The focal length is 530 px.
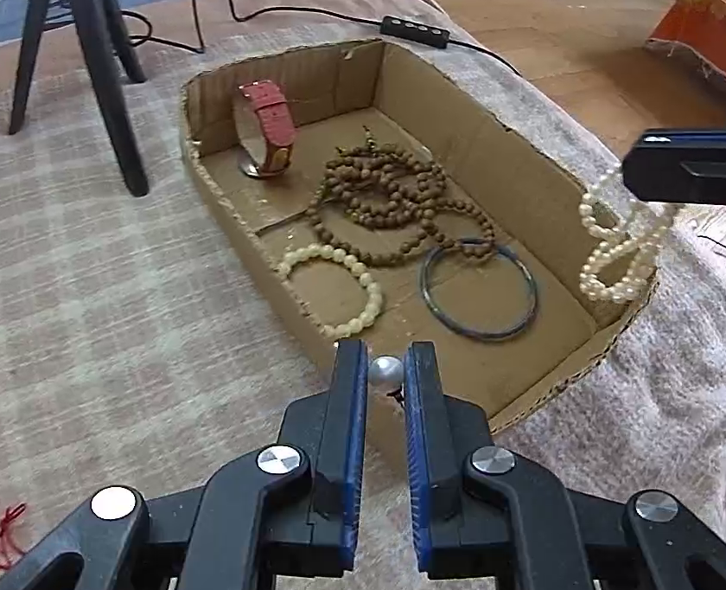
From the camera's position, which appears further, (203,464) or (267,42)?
(267,42)

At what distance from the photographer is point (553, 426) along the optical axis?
10.53 inches

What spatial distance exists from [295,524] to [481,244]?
10.36 inches

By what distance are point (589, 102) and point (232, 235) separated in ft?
3.65

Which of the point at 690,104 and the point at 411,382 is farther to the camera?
the point at 690,104

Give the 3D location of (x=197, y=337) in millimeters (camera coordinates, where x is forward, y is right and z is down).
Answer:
(267, -85, 24)

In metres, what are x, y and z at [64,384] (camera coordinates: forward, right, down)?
(0.238, -0.150, 0.050)

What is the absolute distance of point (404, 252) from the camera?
0.31m

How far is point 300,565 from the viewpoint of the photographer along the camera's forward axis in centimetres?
7.2

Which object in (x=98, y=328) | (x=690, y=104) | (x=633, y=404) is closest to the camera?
(x=98, y=328)

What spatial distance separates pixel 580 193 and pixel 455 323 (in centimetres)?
10.5

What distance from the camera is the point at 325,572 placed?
73mm

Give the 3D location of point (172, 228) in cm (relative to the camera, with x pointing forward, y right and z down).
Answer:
(30.5, -11.5, -3.8)

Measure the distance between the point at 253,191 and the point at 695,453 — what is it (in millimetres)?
314

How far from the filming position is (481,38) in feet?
3.98

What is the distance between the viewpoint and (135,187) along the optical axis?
0.32m

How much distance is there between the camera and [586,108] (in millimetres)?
1095

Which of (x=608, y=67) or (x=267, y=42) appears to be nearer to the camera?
(x=267, y=42)

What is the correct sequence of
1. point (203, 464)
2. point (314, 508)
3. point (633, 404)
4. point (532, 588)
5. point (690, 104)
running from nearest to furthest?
point (532, 588), point (314, 508), point (203, 464), point (633, 404), point (690, 104)

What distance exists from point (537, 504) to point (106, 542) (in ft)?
0.20

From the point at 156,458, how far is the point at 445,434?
0.18 metres

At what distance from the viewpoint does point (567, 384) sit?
0.680 ft

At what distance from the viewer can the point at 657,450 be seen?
0.861 ft
